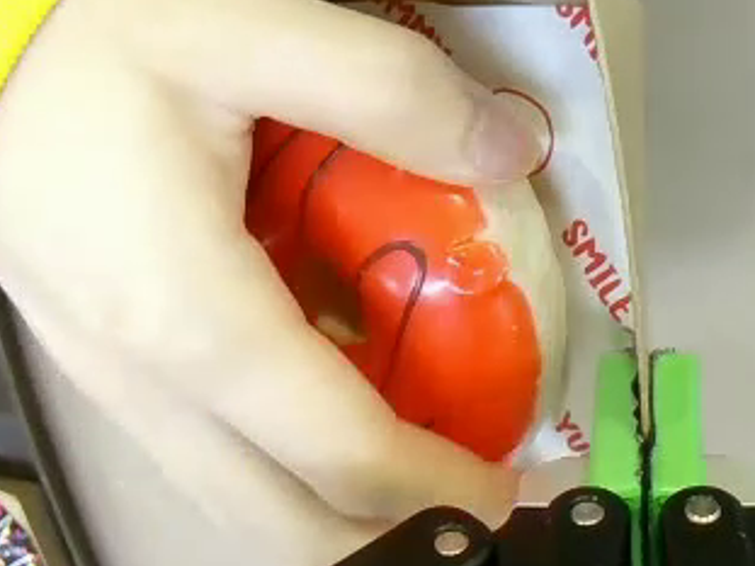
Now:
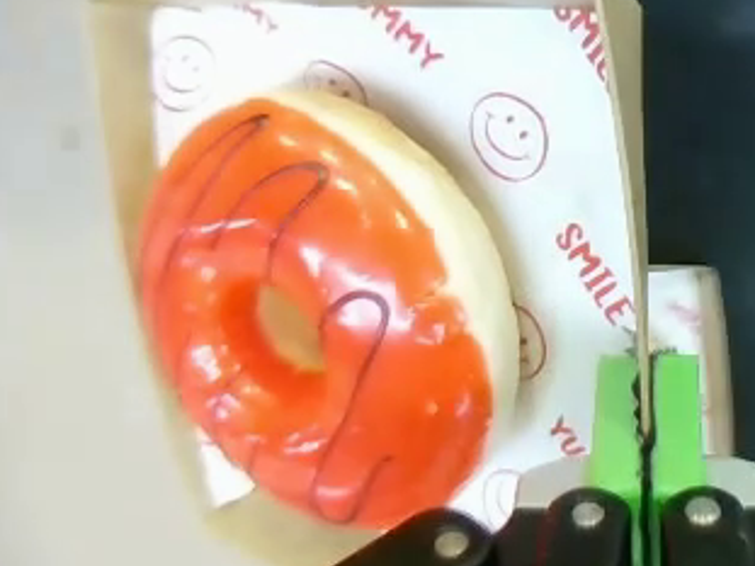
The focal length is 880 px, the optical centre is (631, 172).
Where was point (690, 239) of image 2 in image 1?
out of view
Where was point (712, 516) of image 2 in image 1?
on the gripper
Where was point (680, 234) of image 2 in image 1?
out of view
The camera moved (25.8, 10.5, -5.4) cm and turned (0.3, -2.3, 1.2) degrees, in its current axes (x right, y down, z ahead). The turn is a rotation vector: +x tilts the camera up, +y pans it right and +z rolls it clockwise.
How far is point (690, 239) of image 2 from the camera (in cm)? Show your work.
Same point in image 1: out of view, so can't triangulate
Depth ≈ 39.7 cm
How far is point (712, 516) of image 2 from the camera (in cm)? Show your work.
Same point in image 1: it moves with the camera, so can't triangulate
Depth ≈ 10.3 cm
